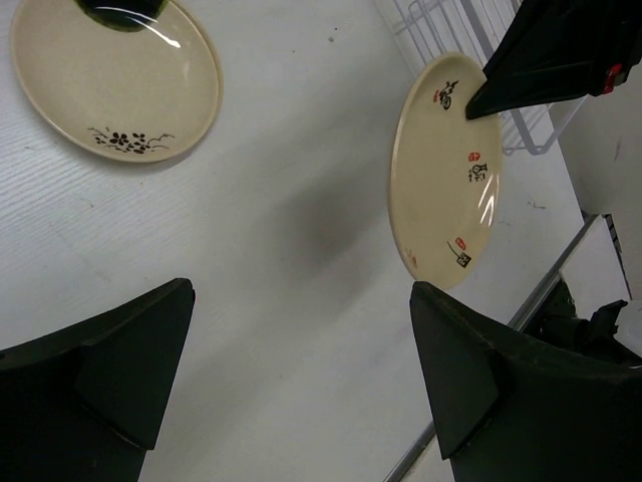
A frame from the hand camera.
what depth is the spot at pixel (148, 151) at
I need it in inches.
12.8 in
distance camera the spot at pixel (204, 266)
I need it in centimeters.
36.6 cm
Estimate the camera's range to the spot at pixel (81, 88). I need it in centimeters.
31.0 cm
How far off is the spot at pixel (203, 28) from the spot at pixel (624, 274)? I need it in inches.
36.4 in
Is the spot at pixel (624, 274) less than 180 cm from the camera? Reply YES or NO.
YES
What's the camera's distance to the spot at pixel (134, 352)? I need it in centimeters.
10.5 cm
